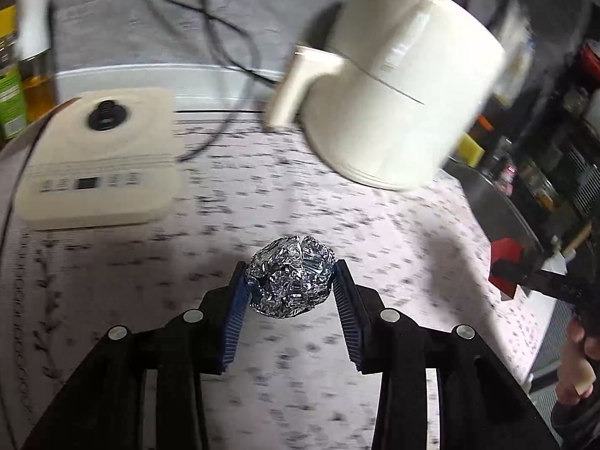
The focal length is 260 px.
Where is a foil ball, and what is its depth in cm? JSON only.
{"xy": [288, 277], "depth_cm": 11.3}
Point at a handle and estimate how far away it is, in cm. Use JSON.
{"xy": [310, 63], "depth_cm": 26.3}
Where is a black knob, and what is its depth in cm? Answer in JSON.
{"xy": [107, 115], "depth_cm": 22.7}
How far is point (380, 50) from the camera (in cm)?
21.9
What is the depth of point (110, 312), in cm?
14.1
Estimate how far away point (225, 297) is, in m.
0.083
